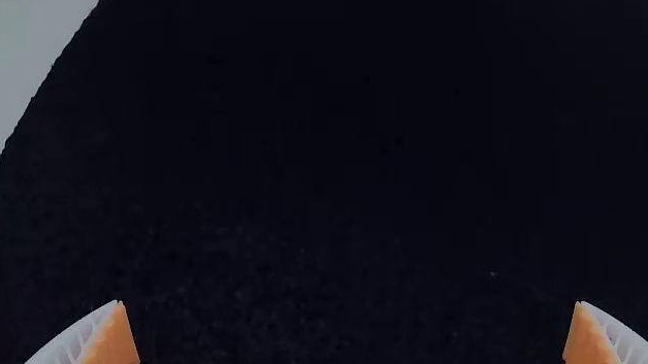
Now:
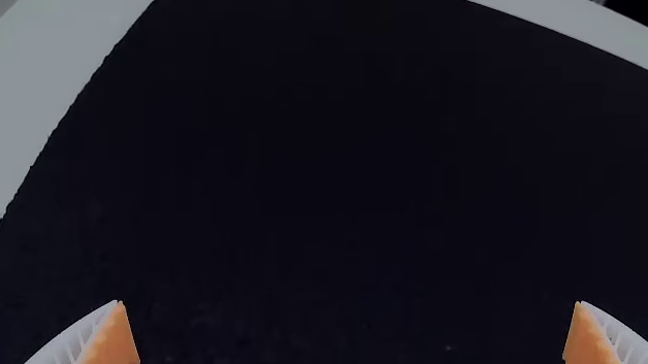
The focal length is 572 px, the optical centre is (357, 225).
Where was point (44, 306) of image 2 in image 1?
[45, 242]
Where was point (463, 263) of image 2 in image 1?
[504, 180]
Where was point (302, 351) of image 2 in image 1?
[332, 277]
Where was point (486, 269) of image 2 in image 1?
[528, 187]
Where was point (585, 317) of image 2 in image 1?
on the gripper
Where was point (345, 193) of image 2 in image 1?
[374, 105]
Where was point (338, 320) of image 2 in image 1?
[371, 241]
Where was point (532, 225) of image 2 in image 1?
[574, 142]
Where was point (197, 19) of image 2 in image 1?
out of view
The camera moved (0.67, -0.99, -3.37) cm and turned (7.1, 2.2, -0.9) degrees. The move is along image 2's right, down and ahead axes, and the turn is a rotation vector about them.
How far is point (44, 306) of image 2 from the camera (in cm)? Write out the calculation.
Match in image 1: (45, 242)
Lens distortion: too large to triangulate
Estimated depth ≈ 30.2 cm
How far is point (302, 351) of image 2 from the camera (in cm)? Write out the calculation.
Match in image 1: (332, 277)
Lens distortion: small
Without the rotation = (332, 277) rotated by (-7.1, -2.2, 0.9) degrees = (308, 349)
Parallax in x = 308 - 302 = 6 px, too small to triangulate
Estimated depth ≈ 33.1 cm
